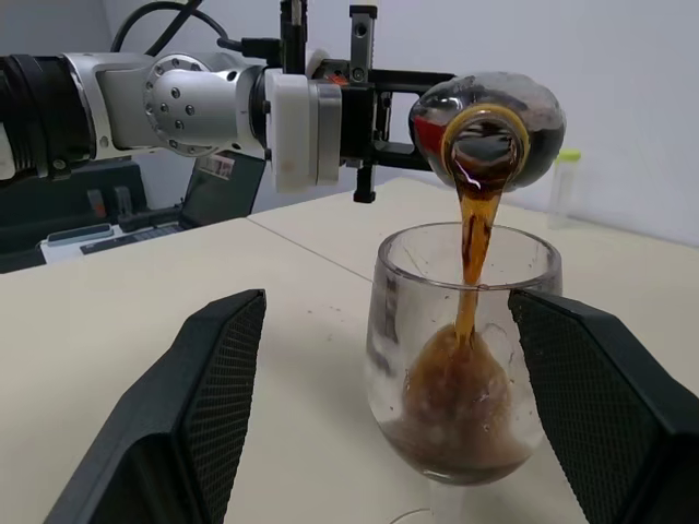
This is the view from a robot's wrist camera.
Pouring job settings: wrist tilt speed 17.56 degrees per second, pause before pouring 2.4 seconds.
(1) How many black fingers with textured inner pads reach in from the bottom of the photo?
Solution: There are two black fingers with textured pads.
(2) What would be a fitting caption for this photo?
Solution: A robot arm pours a fizzy brown drink from a bottle into a clear glass.
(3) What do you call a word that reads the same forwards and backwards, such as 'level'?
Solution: A palindrome
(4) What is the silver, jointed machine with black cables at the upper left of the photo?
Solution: It is a robot arm.
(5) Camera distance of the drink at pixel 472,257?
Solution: Approximately 149 mm
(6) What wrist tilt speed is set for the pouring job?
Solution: 17.56 degrees per second
